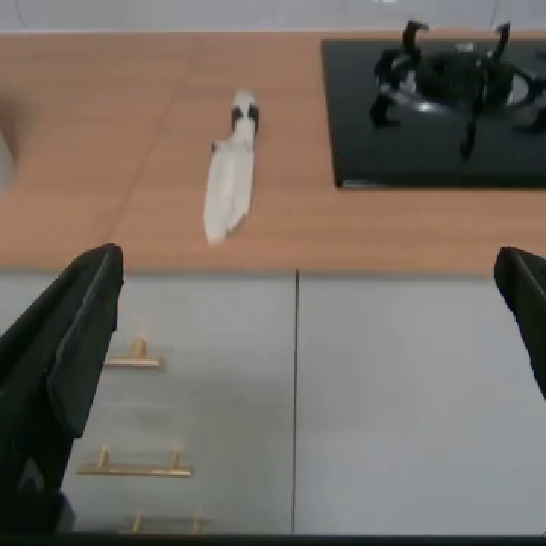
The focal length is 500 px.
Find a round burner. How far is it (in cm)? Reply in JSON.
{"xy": [449, 70], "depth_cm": 62.5}
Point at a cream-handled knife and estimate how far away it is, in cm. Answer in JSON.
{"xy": [234, 150], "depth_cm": 47.0}
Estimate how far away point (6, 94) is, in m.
0.609
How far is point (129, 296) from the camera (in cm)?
48.6
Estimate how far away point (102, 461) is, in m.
0.724
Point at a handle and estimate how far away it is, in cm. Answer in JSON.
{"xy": [99, 469], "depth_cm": 71.7}
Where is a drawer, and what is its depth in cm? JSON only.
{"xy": [229, 440], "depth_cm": 71.4}
